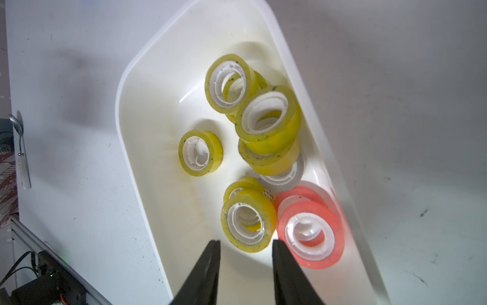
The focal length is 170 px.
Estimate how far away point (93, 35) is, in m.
0.279
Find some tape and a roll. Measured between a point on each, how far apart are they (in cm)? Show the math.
Tape: pixel (200, 149), depth ≈ 20.4 cm
Roll: pixel (262, 135), depth ≈ 11.9 cm
Difference across the image ≈ 6.6 cm
Depth difference = 20.4 - 11.9 = 8.5 cm
Straight-line distance = √(difference across the image² + depth difference²) = √(6.6² + 8.5²) = 10.8 cm
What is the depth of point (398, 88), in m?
0.129
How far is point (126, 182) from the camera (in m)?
0.275
